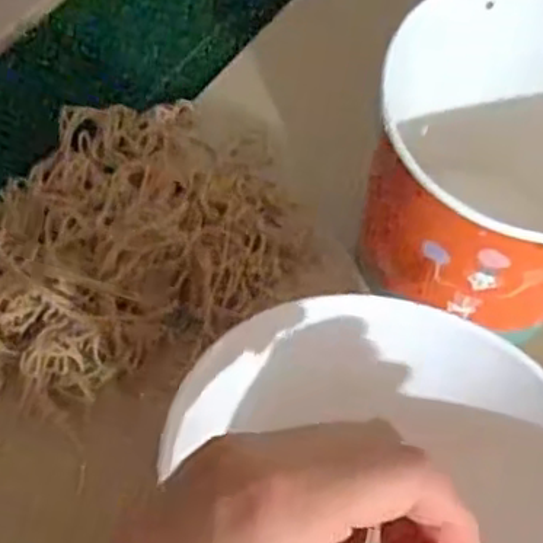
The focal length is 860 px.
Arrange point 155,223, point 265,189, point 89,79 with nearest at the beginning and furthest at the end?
point 155,223
point 265,189
point 89,79

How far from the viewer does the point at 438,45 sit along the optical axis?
18.44 inches

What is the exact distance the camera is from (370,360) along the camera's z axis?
1.295 ft

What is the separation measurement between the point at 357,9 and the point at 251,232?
234 mm

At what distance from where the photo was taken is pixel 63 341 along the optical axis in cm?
45.1

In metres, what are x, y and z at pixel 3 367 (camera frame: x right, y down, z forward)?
(-0.142, 0.050, 0.444)

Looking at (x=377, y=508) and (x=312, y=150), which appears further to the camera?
(x=312, y=150)

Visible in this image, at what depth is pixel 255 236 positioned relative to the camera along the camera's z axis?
0.508 meters

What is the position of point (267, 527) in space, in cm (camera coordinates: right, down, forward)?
(-0.1, 6.2, 20.4)

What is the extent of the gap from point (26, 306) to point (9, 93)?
19.7cm

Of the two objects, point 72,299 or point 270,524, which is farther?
point 72,299

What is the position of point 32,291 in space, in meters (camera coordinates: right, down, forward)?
(-0.128, 0.011, 0.454)

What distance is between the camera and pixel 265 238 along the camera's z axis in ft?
1.679

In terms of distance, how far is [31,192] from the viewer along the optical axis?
511mm

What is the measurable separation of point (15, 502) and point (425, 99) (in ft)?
0.977

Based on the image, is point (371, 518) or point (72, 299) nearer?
point (371, 518)

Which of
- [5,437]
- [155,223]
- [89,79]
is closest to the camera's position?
[5,437]

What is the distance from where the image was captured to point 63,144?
0.542 metres

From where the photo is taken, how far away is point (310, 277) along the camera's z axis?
519mm

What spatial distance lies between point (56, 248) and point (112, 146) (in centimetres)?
10.5

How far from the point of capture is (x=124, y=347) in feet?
1.501

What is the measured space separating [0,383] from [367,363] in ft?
0.634

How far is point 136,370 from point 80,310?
44mm
